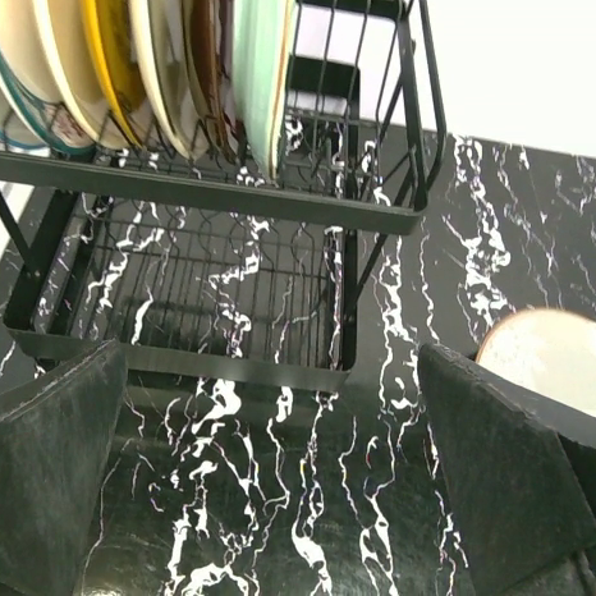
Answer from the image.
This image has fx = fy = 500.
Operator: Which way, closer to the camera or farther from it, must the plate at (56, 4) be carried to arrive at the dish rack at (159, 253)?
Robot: farther
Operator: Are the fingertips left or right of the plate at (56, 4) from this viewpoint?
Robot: right
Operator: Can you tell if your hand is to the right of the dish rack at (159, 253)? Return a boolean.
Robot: true
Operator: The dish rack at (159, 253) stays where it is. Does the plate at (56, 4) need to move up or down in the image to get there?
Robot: down
